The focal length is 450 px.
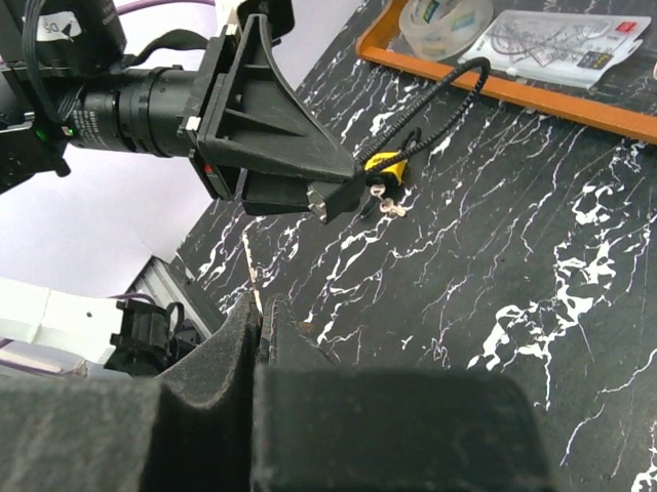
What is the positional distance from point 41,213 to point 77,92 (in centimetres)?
53.1

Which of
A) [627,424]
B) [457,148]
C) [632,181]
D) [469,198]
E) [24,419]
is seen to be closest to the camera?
[24,419]

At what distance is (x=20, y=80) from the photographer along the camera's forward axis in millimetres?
263

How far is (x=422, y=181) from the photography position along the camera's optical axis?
0.539 metres

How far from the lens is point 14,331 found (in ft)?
1.420

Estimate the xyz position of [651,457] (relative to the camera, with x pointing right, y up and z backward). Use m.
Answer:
(0.210, -0.139, -0.308)

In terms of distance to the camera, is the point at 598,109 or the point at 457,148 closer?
the point at 598,109

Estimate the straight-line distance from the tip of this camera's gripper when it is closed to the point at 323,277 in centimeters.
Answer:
41.1

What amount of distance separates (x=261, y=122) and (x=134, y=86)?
0.306 ft

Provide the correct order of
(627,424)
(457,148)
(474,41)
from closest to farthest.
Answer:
1. (627,424)
2. (457,148)
3. (474,41)

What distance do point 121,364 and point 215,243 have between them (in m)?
0.289

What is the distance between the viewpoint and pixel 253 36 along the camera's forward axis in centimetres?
26.7

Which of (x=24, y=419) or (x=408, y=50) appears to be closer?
(x=24, y=419)

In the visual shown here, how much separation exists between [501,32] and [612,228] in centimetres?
29.3

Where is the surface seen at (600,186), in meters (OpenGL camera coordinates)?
(0.239, 0.053, -0.416)

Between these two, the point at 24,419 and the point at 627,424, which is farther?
the point at 627,424

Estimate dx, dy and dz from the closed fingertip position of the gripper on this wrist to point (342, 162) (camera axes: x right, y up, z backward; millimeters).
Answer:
(29, 65, -97)

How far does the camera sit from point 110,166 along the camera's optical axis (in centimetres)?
73.3

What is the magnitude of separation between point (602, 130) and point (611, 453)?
28.6 cm

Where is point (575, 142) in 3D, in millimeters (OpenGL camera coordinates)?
(236, 99, -451)

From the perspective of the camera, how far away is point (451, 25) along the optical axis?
1.868ft

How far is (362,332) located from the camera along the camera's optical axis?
483mm

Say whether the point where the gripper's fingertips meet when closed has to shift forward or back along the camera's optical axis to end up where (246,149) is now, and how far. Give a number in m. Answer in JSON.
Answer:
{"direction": "forward", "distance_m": 0.090}

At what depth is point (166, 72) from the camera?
0.278 metres

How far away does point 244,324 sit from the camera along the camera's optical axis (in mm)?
108

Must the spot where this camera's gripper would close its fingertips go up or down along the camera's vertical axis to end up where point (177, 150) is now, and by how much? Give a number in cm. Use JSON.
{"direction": "up", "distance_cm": 8.2}

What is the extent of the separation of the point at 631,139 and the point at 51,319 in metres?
0.592
